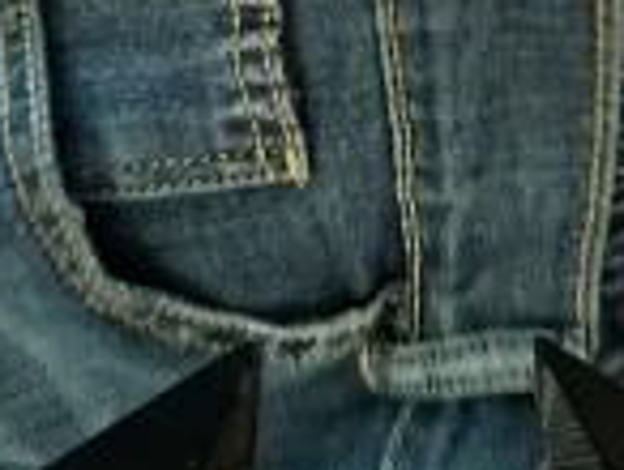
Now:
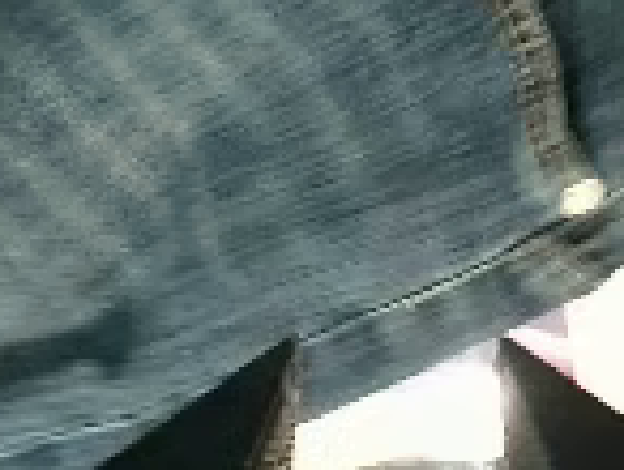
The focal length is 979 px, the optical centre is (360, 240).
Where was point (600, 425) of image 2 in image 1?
on the gripper
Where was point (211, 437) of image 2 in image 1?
on the gripper
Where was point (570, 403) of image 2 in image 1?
on the gripper
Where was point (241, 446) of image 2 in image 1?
on the gripper
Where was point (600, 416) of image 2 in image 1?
on the gripper
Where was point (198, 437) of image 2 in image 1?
on the gripper
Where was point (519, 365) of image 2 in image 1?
on the gripper
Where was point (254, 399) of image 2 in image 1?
on the gripper
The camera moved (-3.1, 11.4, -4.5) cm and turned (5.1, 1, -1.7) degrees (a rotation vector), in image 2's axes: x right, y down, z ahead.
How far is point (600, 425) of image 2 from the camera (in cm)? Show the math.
Match in image 1: it moves with the camera, so can't triangulate
Depth ≈ 12.6 cm
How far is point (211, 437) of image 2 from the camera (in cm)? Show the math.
Match in image 1: it moves with the camera, so can't triangulate
Depth ≈ 12.8 cm
